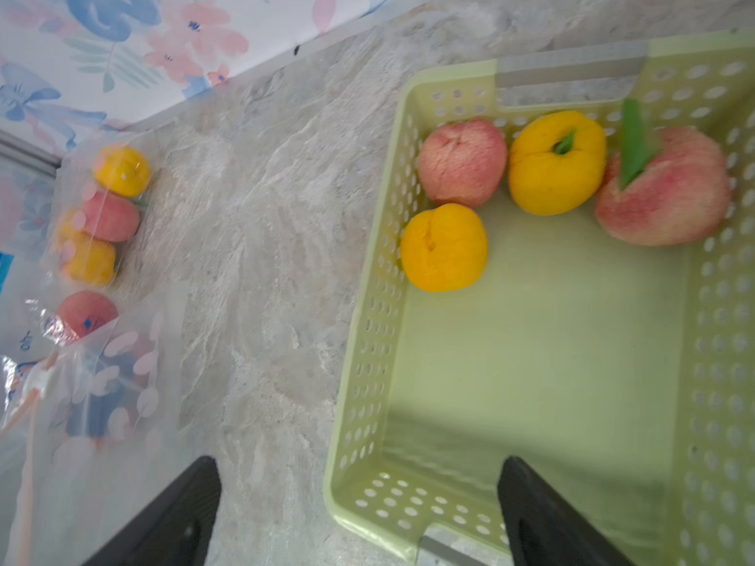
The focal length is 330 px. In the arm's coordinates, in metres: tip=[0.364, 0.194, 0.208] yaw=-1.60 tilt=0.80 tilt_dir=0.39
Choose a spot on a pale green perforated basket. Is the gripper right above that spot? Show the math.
Pale green perforated basket: pixel (615, 362)
Spot straight below the gripper: (456, 414)
Gap right in the image ≈ 0.115 m
Gap up in the image ≈ 0.037 m
Image right, in the arm's axes = (cos(yaw), sin(yaw)) = (cos(-1.60), sin(-1.60)) = (-0.029, -1.000)
Image up, in the arm's axes = (-sin(yaw), cos(yaw)) = (1.000, -0.029)
Move = gap right × image right + gap up × image up = 0.115 × (-0.029, -1.000) + 0.037 × (1.000, -0.029) = (0.034, -0.116) m
Target = tip + move = (0.364, 0.194) + (0.034, -0.116) = (0.398, 0.078) m
Distance to move = √(0.034² + (-0.116)²) = 0.121 m
Lined up (within 0.02 m)? 0.121 ≥ 0.02, so no
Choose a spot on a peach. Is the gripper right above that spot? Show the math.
Peach: pixel (462, 157)
Spot straight below the gripper: (456, 414)
Gap right in the image ≈ 0.024 m
Gap up in the image ≈ 0.180 m
Image right, in the arm's axes = (cos(yaw), sin(yaw)) = (cos(-1.60), sin(-1.60)) = (-0.029, -1.000)
Image up, in the arm's axes = (-sin(yaw), cos(yaw)) = (1.000, -0.029)
Move = gap right × image right + gap up × image up = 0.024 × (-0.029, -1.000) + 0.180 × (1.000, -0.029) = (0.179, -0.029) m
Target = tip + move = (0.364, 0.194) + (0.179, -0.029) = (0.543, 0.165) m
Distance to move = √(0.179² + (-0.029)²) = 0.181 m
Lined up (within 0.02 m)? 0.181 ≥ 0.02, so no
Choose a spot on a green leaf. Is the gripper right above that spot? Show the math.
Green leaf: pixel (638, 145)
Spot straight below the gripper: (456, 414)
Gap right in the image ≈ 0.129 m
Gap up in the image ≈ 0.160 m
Image right, in the arm's axes = (cos(yaw), sin(yaw)) = (cos(-1.60), sin(-1.60)) = (-0.029, -1.000)
Image up, in the arm's axes = (-sin(yaw), cos(yaw)) = (1.000, -0.029)
Move = gap right × image right + gap up × image up = 0.129 × (-0.029, -1.000) + 0.160 × (1.000, -0.029) = (0.156, -0.134) m
Target = tip + move = (0.364, 0.194) + (0.156, -0.134) = (0.520, 0.060) m
Distance to move = √(0.156² + (-0.134)²) = 0.206 m
Lined up (within 0.02 m)? 0.206 ≥ 0.02, so no
